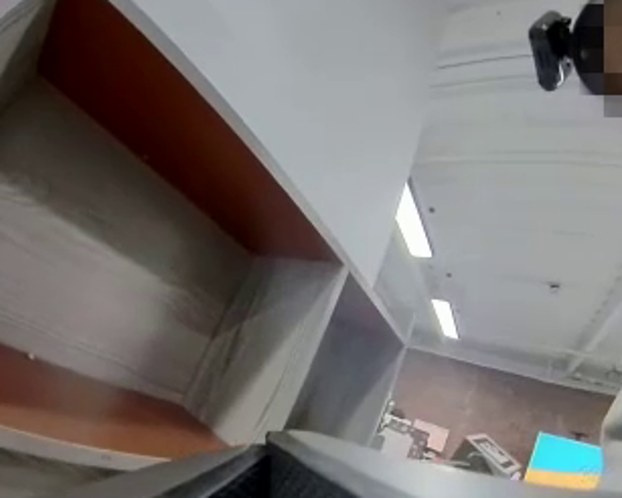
depth of point (418, 219)
(Unit: cm)
204.3 cm
Which one is farther, camera-wise: point (114, 258) or point (335, 379)?
point (335, 379)
the camera and point (132, 373) more than 53 cm apart? Write 1 for yes and 0 for no.
0
farther from camera: point (248, 173) than point (450, 49)? Write 1 for yes and 0 for no.
0
How far into the scene is point (120, 418), counting from the camera, in cm?
16.8 cm
Give an estimate of the distance between point (335, 379) and point (132, 373). (Unit: cm)
34.3 cm
How far apart, point to point, are point (114, 258) and point (418, 219), in cm?
201.8 cm
how far away is point (450, 49) from point (248, 173)
(Unit: cm)
170.0 cm
